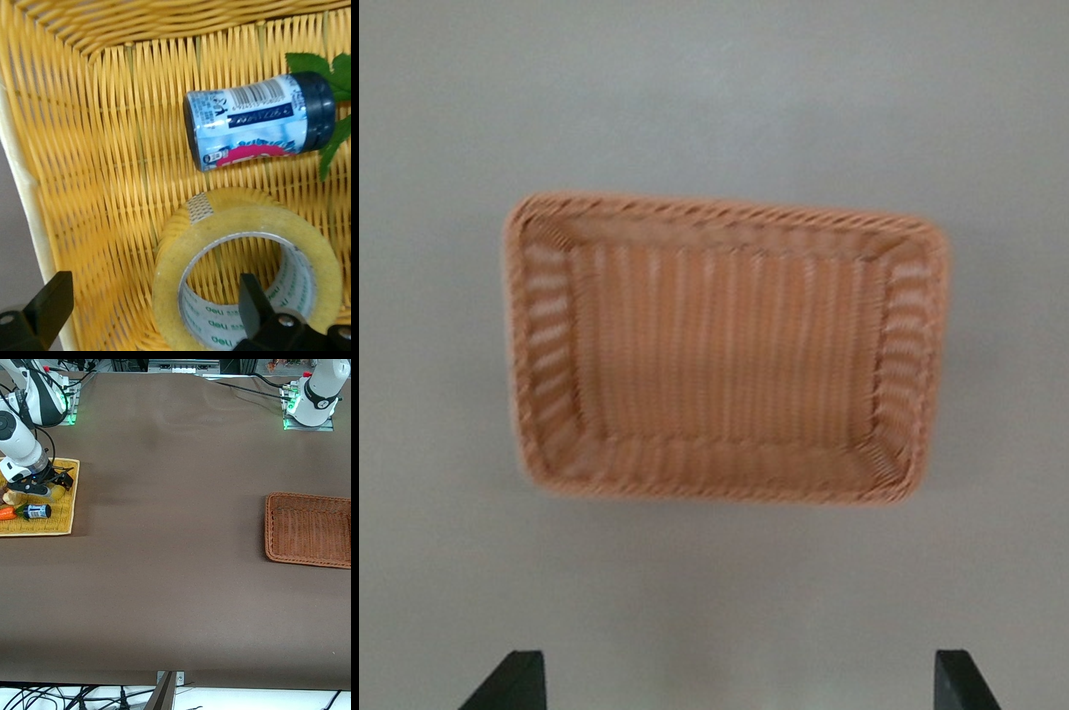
Question: gripper axis vs the brown basket at pixel (729, 365): inside 4 cm?
Answer: No

Question: Along the approach vector, what's the offset from the TCP to the brown basket at pixel (729, 365)? Use a full sentence.
Answer: Along the tool axis, the brown basket at pixel (729, 365) sits beyond the tool tip by 43.3 cm.

